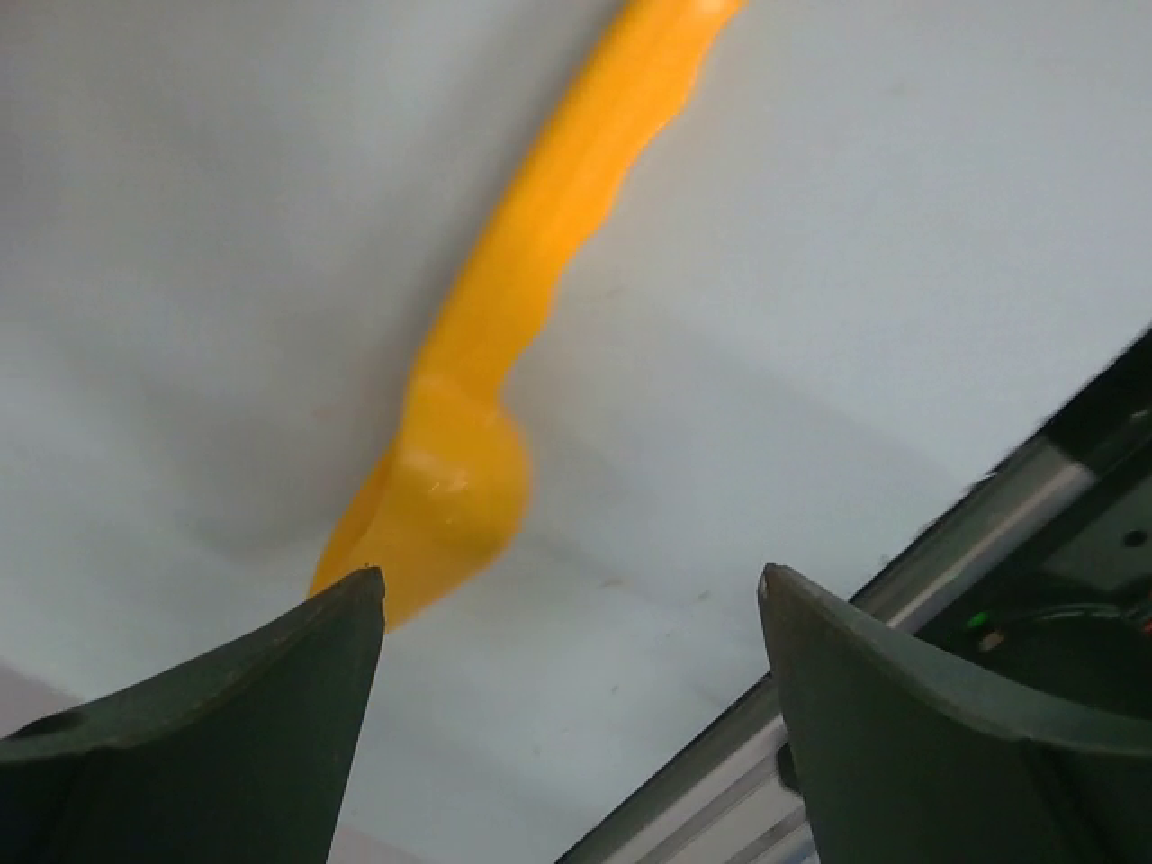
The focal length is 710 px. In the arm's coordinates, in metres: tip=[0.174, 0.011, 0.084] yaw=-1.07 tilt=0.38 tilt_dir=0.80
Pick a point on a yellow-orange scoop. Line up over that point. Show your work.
Yellow-orange scoop: pixel (429, 468)
Where the gripper would land: (604, 375)
Error right in the image ≈ -0.048 m
Error up in the image ≈ -0.018 m
Image right, in the arm's axes = (cos(yaw), sin(yaw)) = (cos(-1.07), sin(-1.07)) = (0.480, -0.877)
Image up, in the arm's axes = (-sin(yaw), cos(yaw)) = (0.877, 0.480)
Move = error right × image right + error up × image up = -0.048 × (0.480, -0.877) + (-0.018) × (0.877, 0.480) = (-0.039, 0.033) m
Goal = tip + move = (0.174, 0.011) + (-0.039, 0.033) = (0.135, 0.044) m
Length of the move = √((-0.039)² + 0.033²) = 0.051 m
Already lined up (within 0.02 m)? 0.051 ≥ 0.02, so no
